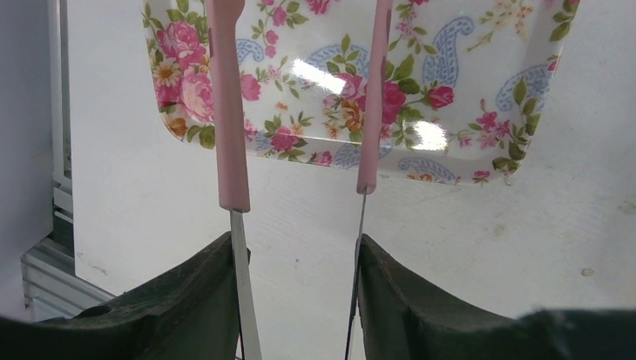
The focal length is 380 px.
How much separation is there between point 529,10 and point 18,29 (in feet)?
1.066

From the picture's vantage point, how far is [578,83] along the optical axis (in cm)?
18.6

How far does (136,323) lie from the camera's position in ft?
0.200

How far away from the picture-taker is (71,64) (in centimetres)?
26.1

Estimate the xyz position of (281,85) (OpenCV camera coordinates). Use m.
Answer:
(-0.021, -0.055, 0.223)

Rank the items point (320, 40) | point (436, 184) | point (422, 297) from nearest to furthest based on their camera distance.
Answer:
point (422, 297), point (320, 40), point (436, 184)

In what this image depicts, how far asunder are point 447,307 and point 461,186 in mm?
162

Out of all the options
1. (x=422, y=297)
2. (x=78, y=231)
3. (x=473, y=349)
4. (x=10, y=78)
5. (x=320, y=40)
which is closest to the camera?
(x=473, y=349)

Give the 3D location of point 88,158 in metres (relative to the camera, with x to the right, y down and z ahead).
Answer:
(-0.183, -0.017, 0.297)

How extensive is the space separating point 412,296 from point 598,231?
19.2cm

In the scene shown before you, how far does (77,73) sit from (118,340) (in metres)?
0.272

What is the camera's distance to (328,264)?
0.278m

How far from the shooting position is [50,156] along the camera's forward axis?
0.337 metres

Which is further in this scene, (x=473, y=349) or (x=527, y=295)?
(x=527, y=295)

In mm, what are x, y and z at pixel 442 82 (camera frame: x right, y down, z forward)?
(65, -51, 199)

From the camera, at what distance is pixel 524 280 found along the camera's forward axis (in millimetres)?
240

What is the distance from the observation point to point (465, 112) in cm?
20.3

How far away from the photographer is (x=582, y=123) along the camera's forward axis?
0.193 metres

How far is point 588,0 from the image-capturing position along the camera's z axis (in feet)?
0.564

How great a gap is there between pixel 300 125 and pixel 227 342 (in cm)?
14.5

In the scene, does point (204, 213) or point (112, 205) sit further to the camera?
point (112, 205)

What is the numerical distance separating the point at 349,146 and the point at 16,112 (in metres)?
0.269

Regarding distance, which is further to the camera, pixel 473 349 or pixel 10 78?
pixel 10 78
